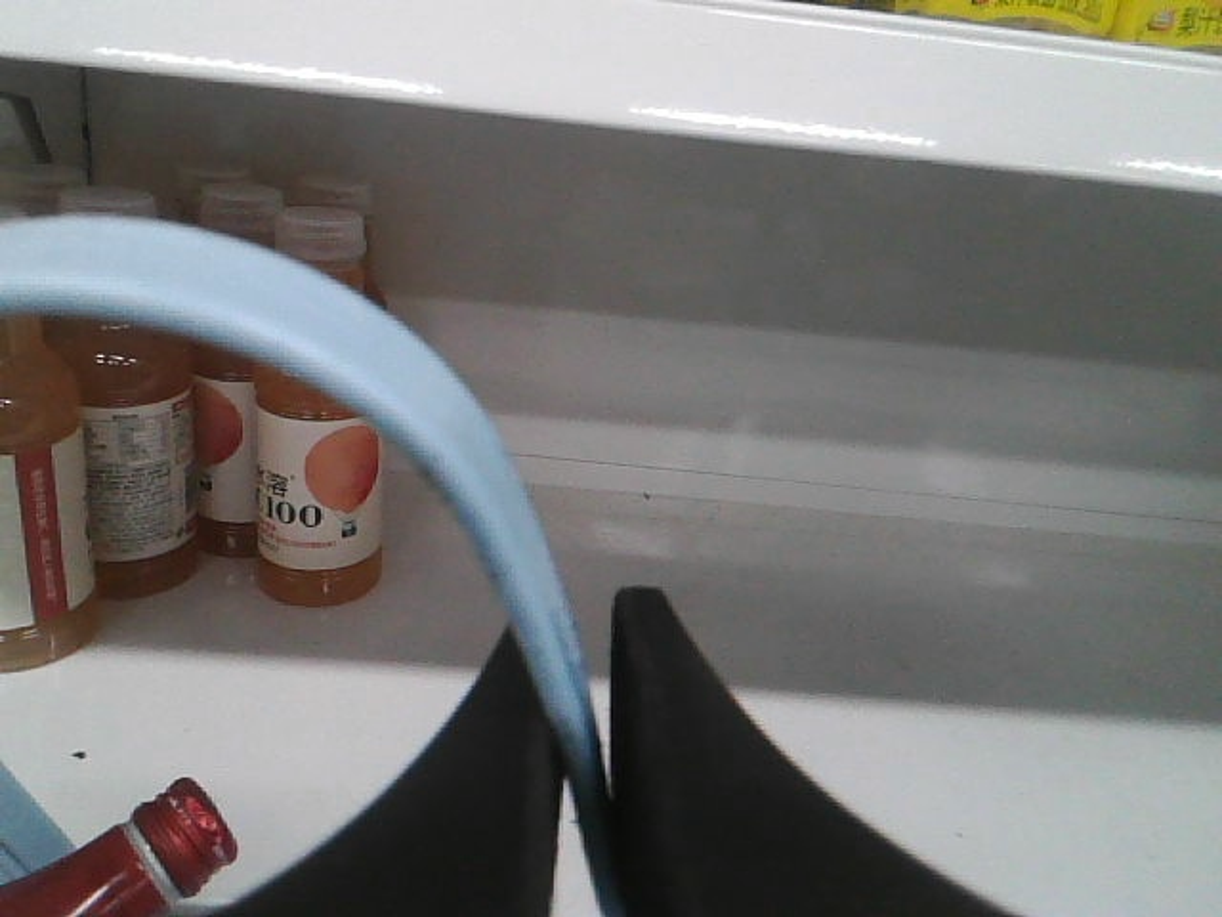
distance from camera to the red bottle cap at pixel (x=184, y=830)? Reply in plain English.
Looks like 26.6 cm.
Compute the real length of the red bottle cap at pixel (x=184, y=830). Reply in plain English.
It measures roughly 2.7 cm.
